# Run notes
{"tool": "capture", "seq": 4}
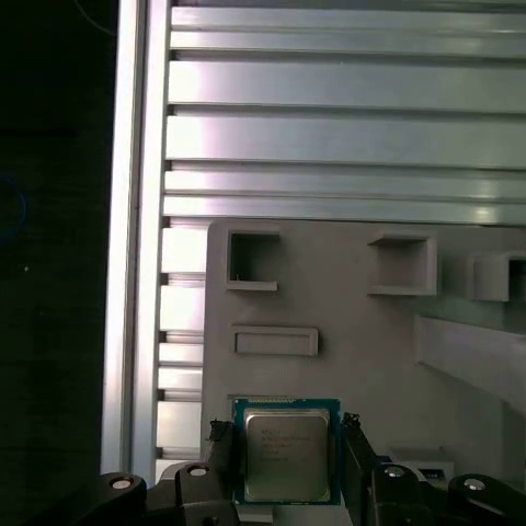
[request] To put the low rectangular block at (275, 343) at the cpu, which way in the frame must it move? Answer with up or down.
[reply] down
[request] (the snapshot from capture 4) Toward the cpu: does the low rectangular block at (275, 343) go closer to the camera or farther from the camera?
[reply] closer
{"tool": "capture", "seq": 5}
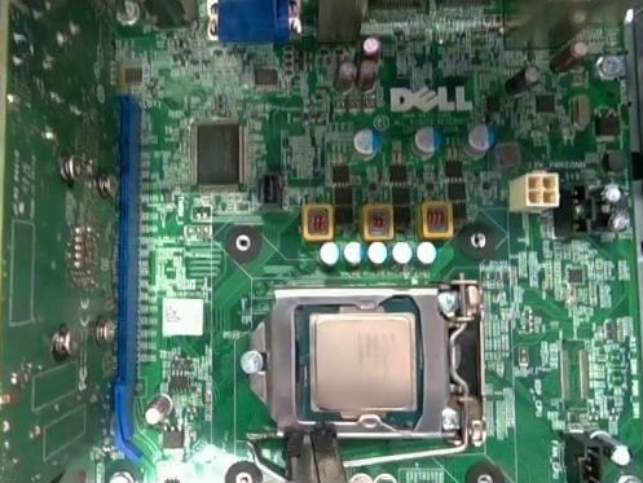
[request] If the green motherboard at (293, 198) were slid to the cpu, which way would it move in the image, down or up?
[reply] down
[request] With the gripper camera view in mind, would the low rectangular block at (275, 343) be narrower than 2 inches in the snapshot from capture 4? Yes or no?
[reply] yes
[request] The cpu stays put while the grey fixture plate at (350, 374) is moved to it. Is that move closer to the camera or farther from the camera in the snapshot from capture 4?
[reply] closer
